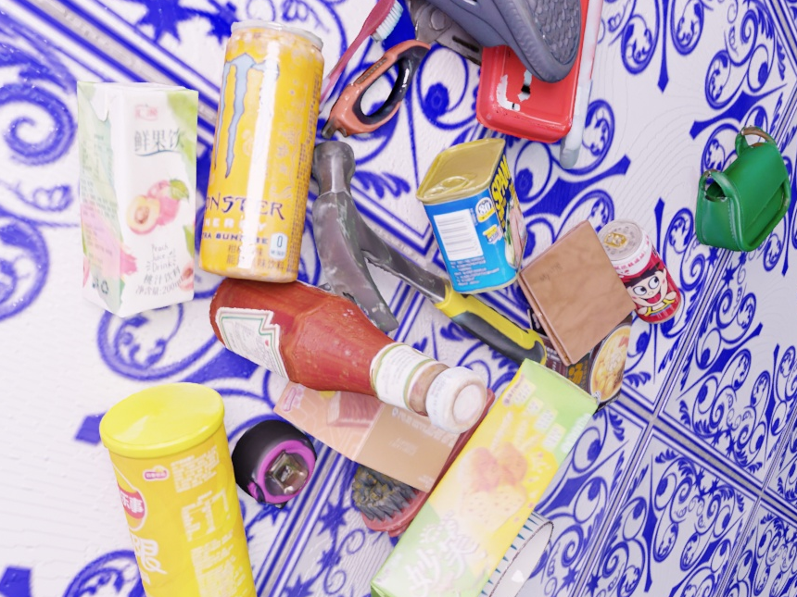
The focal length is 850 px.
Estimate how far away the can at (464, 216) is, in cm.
64.0
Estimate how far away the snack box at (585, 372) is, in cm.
85.3
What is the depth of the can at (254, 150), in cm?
50.2
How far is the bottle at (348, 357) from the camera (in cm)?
50.1
